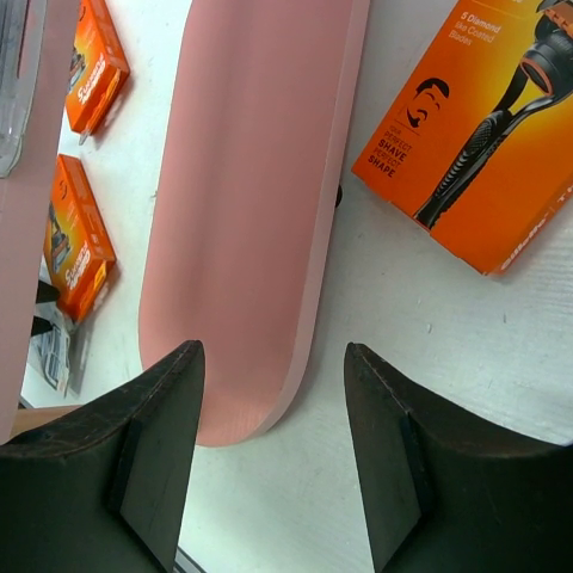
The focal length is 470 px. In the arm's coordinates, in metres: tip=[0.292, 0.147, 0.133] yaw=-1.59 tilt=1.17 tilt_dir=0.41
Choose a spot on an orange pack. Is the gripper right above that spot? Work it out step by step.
Orange pack: at (524, 90)
Going straight down, the gripper lands at: (446, 344)
Error right in the picture ≈ 0.051 m
Error up in the picture ≈ 0.111 m
Picture right, in the arm's axes = (cos(yaw), sin(yaw)) = (cos(-1.59), sin(-1.59)) = (-0.019, -1.000)
Picture up, in the arm's axes = (-sin(yaw), cos(yaw)) = (1.000, -0.019)
Move = error right · picture right + error up · picture up = 0.051 · (-0.019, -1.000) + 0.111 · (1.000, -0.019) = (0.110, -0.053) m
Goal = tip + move = (0.292, 0.147) + (0.110, -0.053) = (0.402, 0.094) m
Length of the move = √(0.110² + (-0.053)²) = 0.122 m
Lined up (within 0.02 m)? 0.122 ≥ 0.02, so no
